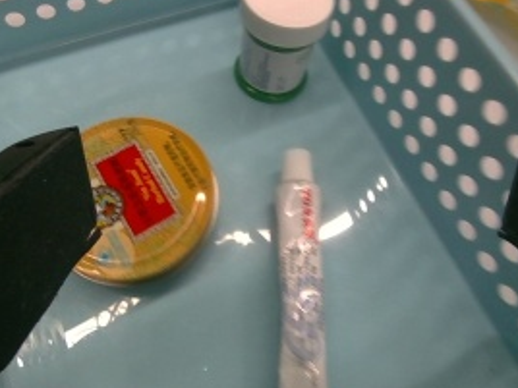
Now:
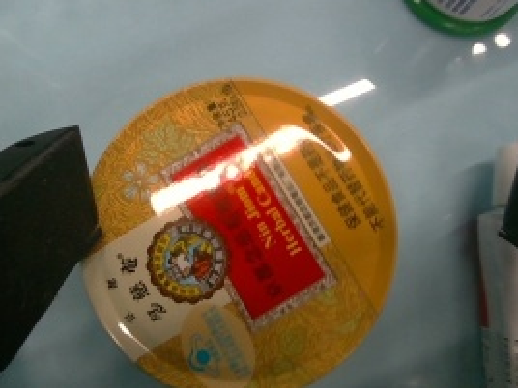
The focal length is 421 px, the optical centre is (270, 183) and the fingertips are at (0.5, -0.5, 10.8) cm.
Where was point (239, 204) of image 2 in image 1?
[132, 178]
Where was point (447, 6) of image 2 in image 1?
[257, 85]
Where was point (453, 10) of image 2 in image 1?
[260, 87]
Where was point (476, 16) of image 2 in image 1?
[273, 90]
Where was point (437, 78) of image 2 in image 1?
[256, 124]
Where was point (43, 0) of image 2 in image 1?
[25, 83]
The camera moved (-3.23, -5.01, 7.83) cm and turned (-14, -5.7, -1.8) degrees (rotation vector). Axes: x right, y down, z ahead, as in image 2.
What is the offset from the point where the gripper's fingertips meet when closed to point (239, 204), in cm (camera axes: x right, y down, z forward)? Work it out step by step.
Match in image 1: (132, 178)
Lens distortion: small
Corrected for the turn = (132, 178) rotated by (14, 5.7, 1.8) degrees = (175, 70)
Shift in y = 70 - 204 = -134 px
Pixels from centre = 70 - 183 = -113 px
Depth = (focal length · move down - pixels from centre · move ahead) / shift = (421 · (-5.01) - (-113) · 7.83) / (-134) = (-2109.21 - (-884.79)) / (-134) = -1224.42 / (-134) = 9.1 cm
Right of the camera = (x - centre x) · depth / focal length = (239 - 270) · 9.1 / 421 = -0.7 cm
Down from the camera = (y - centre y) · depth / focal length = (204 - 183) · 9.1 / 421 = 0.5 cm
Offset = (right, down, depth) - fingertips = (-0.7, 0.5, 9.1) - (0.5, -0.5, 10.8) = (-1.2, 1.0, -1.7) cm
If I closed now, would that point be between the fingertips? yes
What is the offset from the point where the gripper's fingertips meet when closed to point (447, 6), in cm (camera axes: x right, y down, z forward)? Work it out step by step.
Match in image 1: (257, 85)
Lens distortion: small
Corrected for the turn = (257, 85) rotated by (14, 5.7, 1.8) degrees = (305, -33)
Shift in x = 305 - 447 = -142 px
Pixels from centre = 305 - 270 = 35 px
Depth = (focal length · move right - pixels from centre · move ahead) / shift = (421 · (-3.23) - 35 · 7.83) / (-142) = (-1359.83 - 274.05) / (-142) = -1633.88 / (-142) = 11.5 cm
Right of the camera = (x - centre x) · depth / focal length = (447 - 270) · 11.5 / 421 = 4.8 cm
Down from the camera = (y - centre y) · depth / focal length = (6 - 183) · 11.5 / 421 = -4.8 cm
Offset = (right, down, depth) - fingertips = (4.8, -4.8, 11.5) - (0.5, -0.5, 10.8) = (4.3, -4.3, 0.7) cm
If I closed now, would that point be between the fingertips? no
